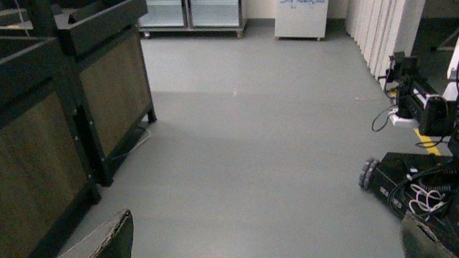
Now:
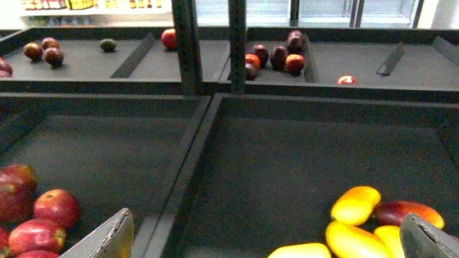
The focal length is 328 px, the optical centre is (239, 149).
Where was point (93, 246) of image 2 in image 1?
on the gripper
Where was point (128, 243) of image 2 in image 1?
on the gripper
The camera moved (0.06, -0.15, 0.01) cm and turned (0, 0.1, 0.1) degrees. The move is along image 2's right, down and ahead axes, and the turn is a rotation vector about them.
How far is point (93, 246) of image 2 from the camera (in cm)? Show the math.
Match in image 1: it moves with the camera, so can't triangulate
Estimated depth ≈ 7.9 cm
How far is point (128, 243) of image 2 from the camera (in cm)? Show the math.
Match in image 1: it moves with the camera, so can't triangulate
Estimated depth ≈ 9.4 cm
